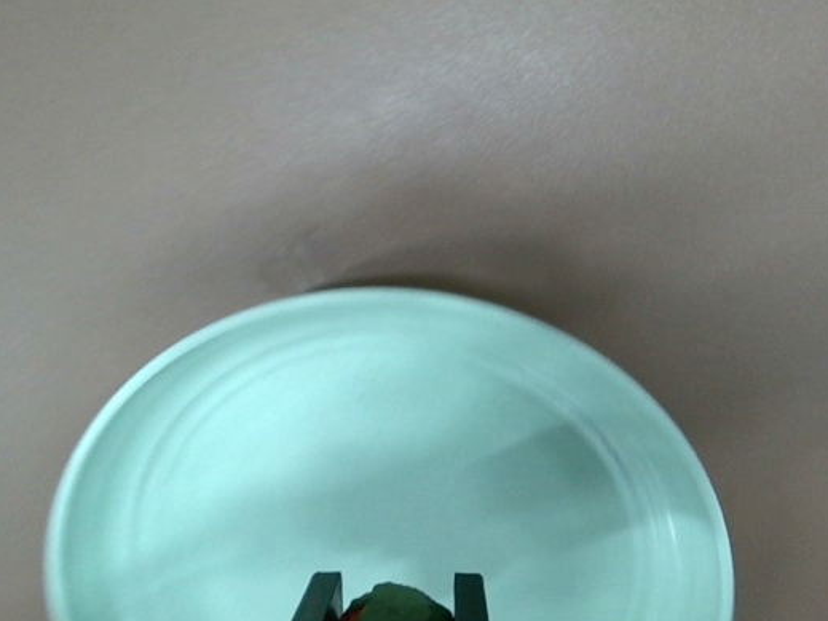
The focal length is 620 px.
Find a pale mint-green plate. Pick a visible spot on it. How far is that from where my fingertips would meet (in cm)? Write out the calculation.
Where the fingertips would meet: pixel (395, 609), depth ≈ 16.4 cm
Pale mint-green plate: pixel (409, 436), depth ≈ 18.3 cm
Forward = object depth − fingertip depth = 18.3 − 16.4 = 1.9 cm
Right of the fingertips ≈ 0.3 cm
Down from the fingertips ≈ -4.4 cm
Distance = √(forward² + right² + down²) = √(1.9² + 0.3² + (-4.4)²) = 4.8 cm
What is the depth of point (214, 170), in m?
0.167
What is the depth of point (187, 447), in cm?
18.3
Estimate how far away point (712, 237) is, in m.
0.167
